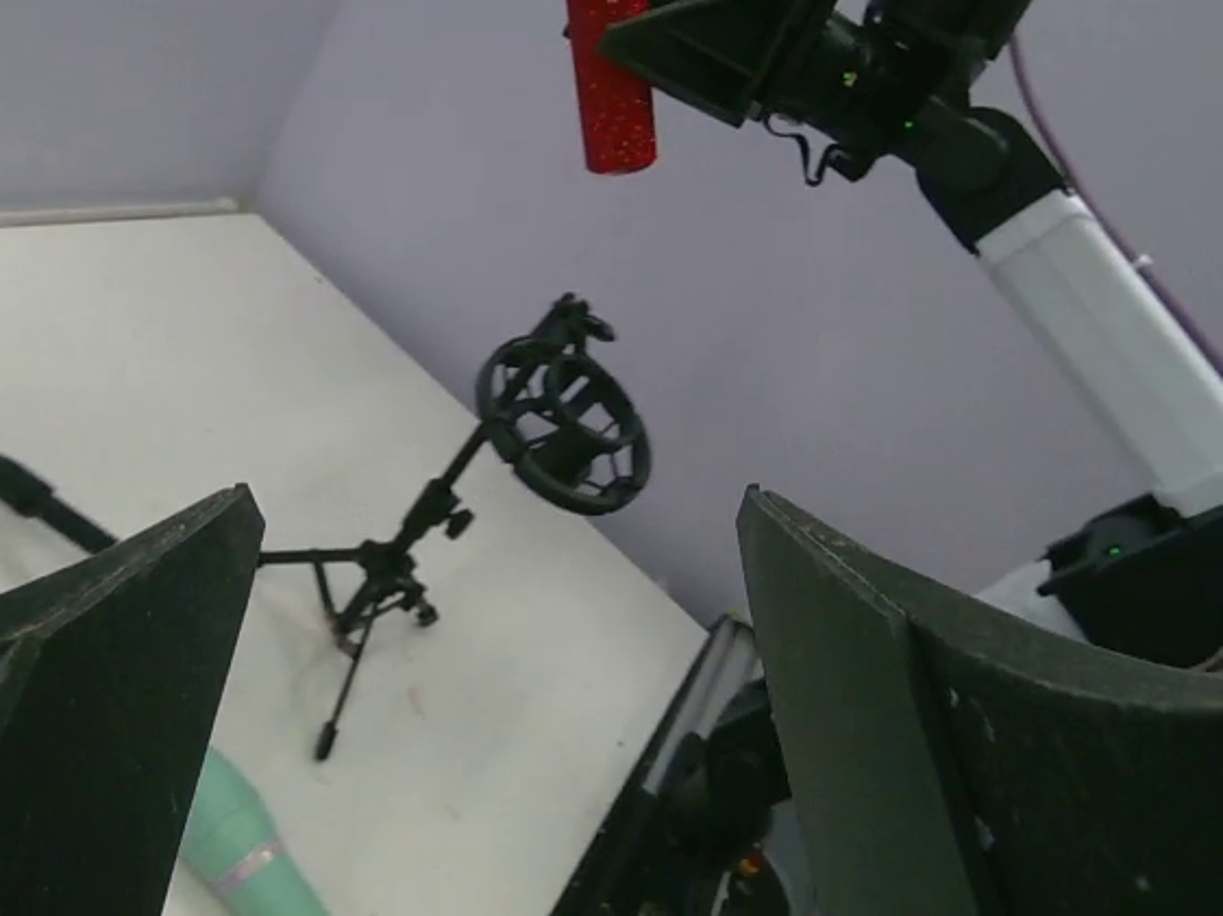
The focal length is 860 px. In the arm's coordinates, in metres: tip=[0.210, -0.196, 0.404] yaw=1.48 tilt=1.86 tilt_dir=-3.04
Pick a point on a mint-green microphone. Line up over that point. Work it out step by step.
Mint-green microphone: pixel (233, 851)
Where the gripper would land: below the picture
Error right in the picture ~ 0.044 m
Error up in the picture ~ 0.135 m
Picture right, in the arm's axes = (cos(yaw), sin(yaw)) = (cos(1.48), sin(1.48)) = (0.091, 0.996)
Picture up, in the arm's axes = (-sin(yaw), cos(yaw)) = (-0.996, 0.091)
Move = error right * picture right + error up * picture up = 0.044 * (0.091, 0.996) + 0.135 * (-0.996, 0.091) = (-0.130, 0.056) m
Target = tip + move = (0.210, -0.196) + (-0.130, 0.056) = (0.080, -0.140) m
Length of the move = sqrt((-0.130)**2 + 0.056**2) = 0.142 m
Lined up before the move (within 0.02 m)? 0.142 >= 0.02, so no
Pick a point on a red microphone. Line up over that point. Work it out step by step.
Red microphone: pixel (621, 1)
Where the gripper would land: below the picture
Error right in the picture ~ 0.012 m
Error up in the picture ~ 0.321 m
Picture right, in the arm's axes = (cos(yaw), sin(yaw)) = (cos(1.48), sin(1.48)) = (0.091, 0.996)
Picture up, in the arm's axes = (-sin(yaw), cos(yaw)) = (-0.996, 0.091)
Move = error right * picture right + error up * picture up = 0.012 * (0.091, 0.996) + 0.321 * (-0.996, 0.091) = (-0.319, 0.041) m
Target = tip + move = (0.210, -0.196) + (-0.319, 0.041) = (-0.109, -0.155) m
Length of the move = sqrt((-0.319)**2 + 0.041**2) = 0.322 m
Lined up before the move (within 0.02 m)? 0.322 >= 0.02, so no
